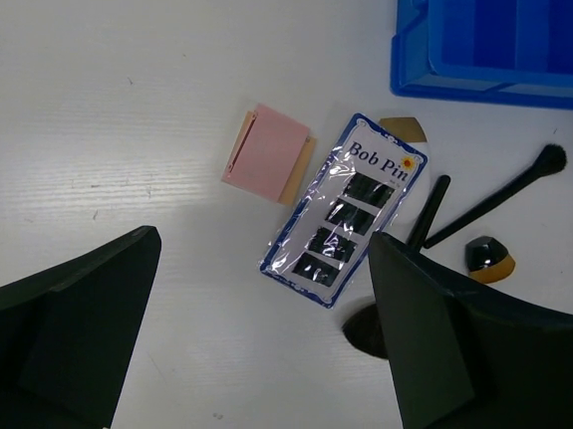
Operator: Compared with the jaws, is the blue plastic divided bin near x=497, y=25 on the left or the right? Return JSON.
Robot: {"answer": "right"}
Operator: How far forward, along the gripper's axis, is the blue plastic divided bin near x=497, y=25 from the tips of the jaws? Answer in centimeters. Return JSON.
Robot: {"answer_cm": 29.3}
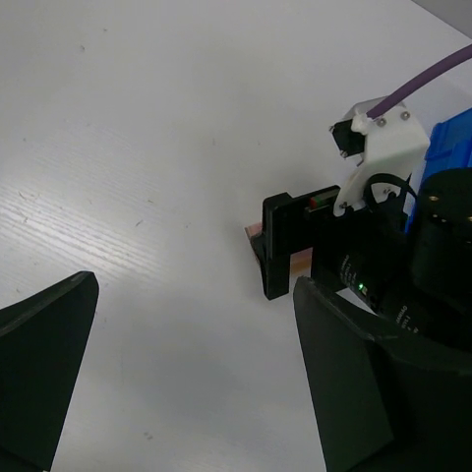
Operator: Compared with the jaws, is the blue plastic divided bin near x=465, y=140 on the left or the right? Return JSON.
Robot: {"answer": "right"}
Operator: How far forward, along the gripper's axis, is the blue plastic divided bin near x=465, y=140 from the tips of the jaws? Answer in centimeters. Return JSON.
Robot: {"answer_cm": 26.6}
